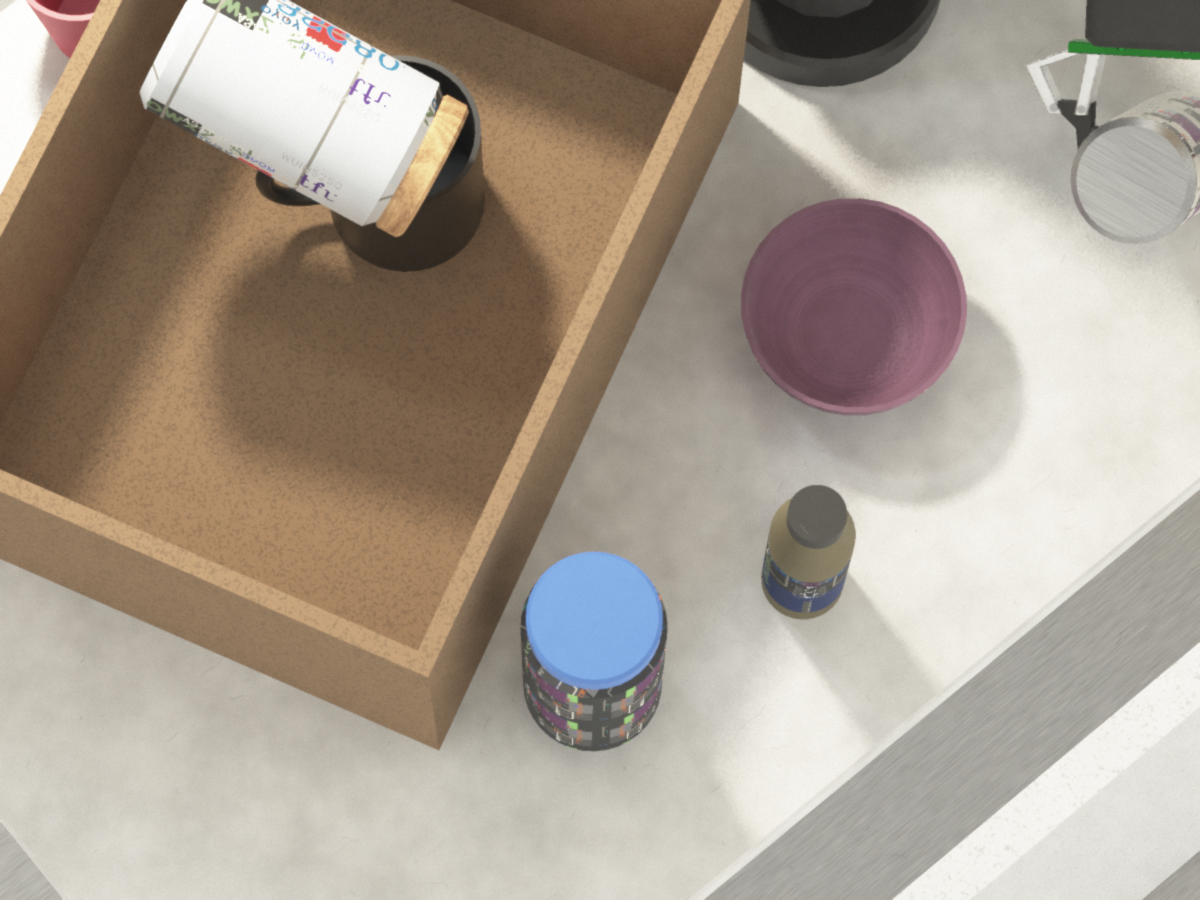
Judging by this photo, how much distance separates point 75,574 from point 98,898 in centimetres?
16.9

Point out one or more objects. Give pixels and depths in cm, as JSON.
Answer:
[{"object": "can", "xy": [1141, 170], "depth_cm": 201.0}, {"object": "jar", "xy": [306, 106], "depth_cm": 195.0}]

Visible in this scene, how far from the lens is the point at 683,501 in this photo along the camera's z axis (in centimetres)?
209.8

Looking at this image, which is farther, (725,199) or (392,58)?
(725,199)

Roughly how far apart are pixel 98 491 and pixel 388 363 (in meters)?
0.170

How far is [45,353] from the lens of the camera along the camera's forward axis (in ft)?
6.939

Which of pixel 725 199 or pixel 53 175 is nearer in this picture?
pixel 53 175

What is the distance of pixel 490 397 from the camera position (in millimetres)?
2110

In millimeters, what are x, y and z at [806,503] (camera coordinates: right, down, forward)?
(104, 27, 1961)

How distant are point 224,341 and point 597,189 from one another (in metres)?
0.221

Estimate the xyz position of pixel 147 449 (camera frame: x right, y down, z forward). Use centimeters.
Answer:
(-24.3, 0.0, 210.0)

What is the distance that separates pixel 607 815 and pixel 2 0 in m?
1.099

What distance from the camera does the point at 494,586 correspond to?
1998 mm

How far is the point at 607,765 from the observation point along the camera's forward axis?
2056 millimetres

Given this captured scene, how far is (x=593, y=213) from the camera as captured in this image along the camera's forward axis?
2140 mm

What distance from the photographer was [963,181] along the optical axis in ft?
7.056

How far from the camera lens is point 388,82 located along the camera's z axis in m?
1.964
